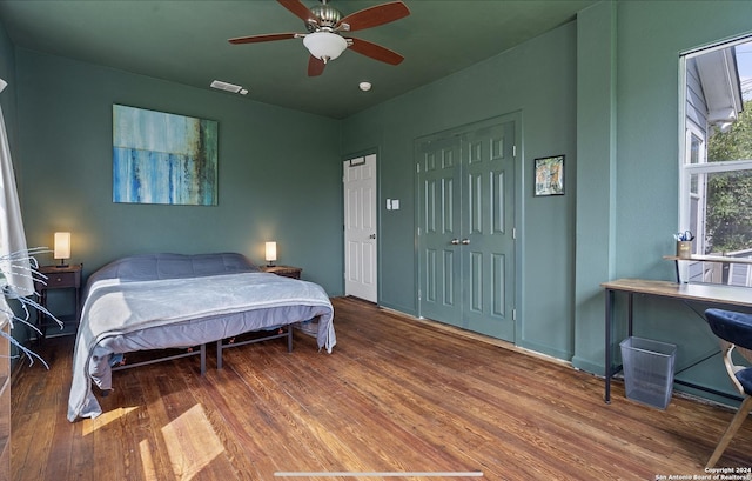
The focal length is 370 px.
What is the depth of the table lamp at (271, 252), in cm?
500.0
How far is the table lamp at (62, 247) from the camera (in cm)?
363.7
